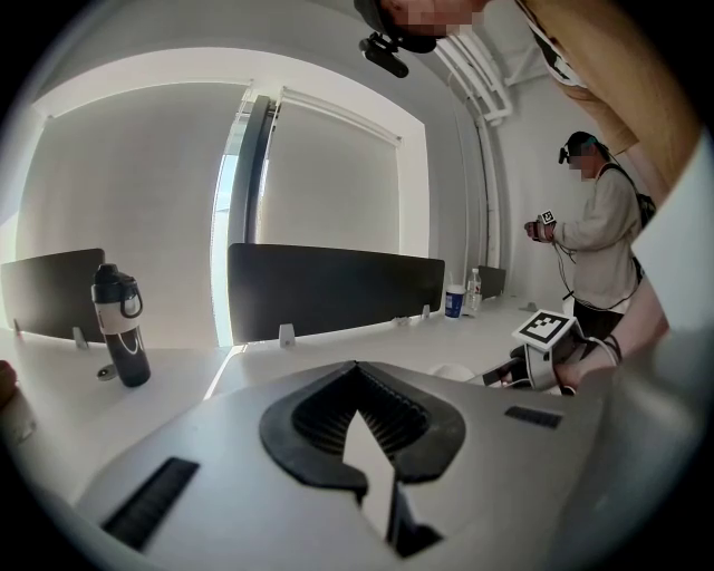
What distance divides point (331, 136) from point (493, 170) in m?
1.647

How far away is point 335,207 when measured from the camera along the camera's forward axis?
693 mm

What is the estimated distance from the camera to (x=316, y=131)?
23.36 inches

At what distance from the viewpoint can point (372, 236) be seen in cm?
81.2

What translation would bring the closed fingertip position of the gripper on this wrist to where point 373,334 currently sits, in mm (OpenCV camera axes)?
(47, 108, 401)

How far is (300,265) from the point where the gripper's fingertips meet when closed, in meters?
0.336

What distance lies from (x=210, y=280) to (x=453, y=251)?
119.9 cm

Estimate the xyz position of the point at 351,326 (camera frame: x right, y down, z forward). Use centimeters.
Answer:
(-1.1, 13.2, 49.7)

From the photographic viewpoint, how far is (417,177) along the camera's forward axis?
76.9 cm

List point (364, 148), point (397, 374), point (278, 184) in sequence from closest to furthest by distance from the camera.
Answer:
point (397, 374) < point (278, 184) < point (364, 148)

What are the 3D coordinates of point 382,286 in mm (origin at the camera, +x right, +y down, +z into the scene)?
(85, 11, 537)

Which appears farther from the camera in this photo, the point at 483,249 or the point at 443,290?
the point at 483,249

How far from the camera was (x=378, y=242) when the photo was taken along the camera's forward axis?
83.6 centimetres

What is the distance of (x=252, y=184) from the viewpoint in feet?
1.777

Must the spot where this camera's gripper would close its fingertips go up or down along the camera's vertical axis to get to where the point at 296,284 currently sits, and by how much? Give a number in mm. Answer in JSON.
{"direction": "up", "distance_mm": 47}

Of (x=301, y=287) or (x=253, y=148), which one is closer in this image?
(x=301, y=287)

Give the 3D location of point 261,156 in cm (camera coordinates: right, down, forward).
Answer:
(-38.0, -51.0, 53.3)

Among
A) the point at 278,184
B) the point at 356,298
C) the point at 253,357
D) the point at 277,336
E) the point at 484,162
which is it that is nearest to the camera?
the point at 253,357

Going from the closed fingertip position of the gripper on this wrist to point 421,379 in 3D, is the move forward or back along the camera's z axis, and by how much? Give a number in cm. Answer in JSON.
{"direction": "back", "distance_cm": 3.0}

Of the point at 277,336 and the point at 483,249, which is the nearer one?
the point at 277,336

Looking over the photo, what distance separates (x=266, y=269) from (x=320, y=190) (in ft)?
1.529

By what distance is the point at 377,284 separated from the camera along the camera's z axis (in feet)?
1.726

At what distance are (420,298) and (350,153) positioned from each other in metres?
0.748

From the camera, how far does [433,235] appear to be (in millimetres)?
774

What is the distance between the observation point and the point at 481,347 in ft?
1.345

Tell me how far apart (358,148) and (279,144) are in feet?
1.273

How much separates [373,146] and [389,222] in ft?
1.417
